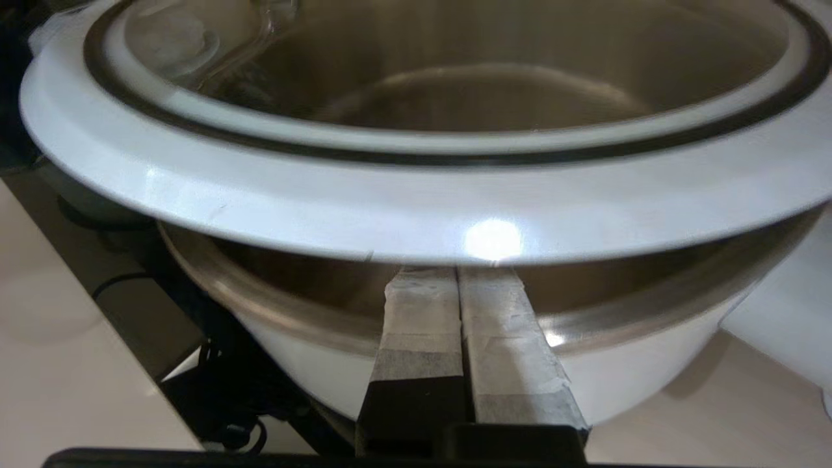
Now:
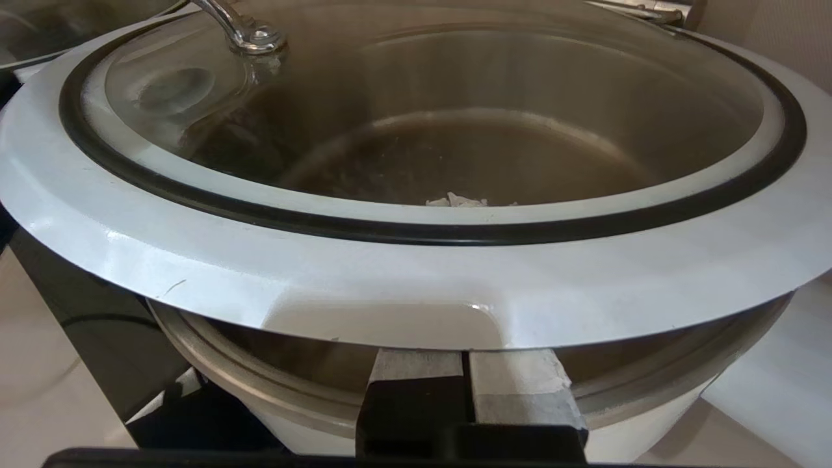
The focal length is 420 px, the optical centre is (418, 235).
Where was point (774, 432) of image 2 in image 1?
[796, 355]
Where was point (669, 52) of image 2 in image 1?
out of view
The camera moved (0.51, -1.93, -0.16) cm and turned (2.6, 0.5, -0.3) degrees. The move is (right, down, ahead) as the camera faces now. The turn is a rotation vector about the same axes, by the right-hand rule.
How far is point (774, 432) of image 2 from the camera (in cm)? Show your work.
Same point in image 1: (796, 355)
Lens distortion: small
With the camera's turn undone = (796, 355) rotated by (-2.6, -0.5, 0.3) degrees = (794, 377)
Parallax in y = 377 - 432 = -55 px
Pixels from centre = 377 - 235 = 142 px
Depth = (focal length * move down - pixels from centre * move ahead) / parallax = (420 * (-1.93) - 142 * (-0.16)) / (-55) = (-810.6 - (-22.72)) / (-55) = -787.88 / (-55) = 14.3 cm
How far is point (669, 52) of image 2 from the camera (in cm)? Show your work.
Same point in image 1: out of view, so can't triangulate
Depth ≈ 21.6 cm
